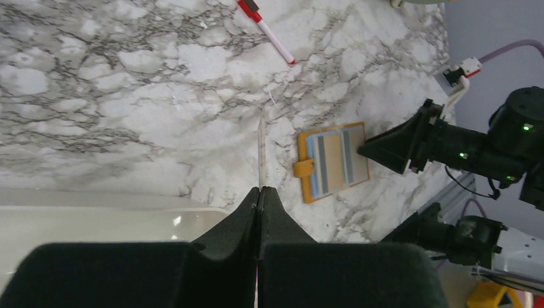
Can you tell me whether the surface at column 417, row 238 or the surface at column 506, row 143 is closer to the camera? It looks like the surface at column 506, row 143 is nearer.
How far is the surface at column 531, row 76 to the surface at column 508, row 128? Roughly 44.3 centimetres.
In this picture, how far from the camera is the surface at column 531, row 76? 61.6 centimetres.
By how much does the camera's distance to the surface at column 508, row 268 exceed its distance to the surface at column 508, row 128? I'd say 14.2 centimetres.
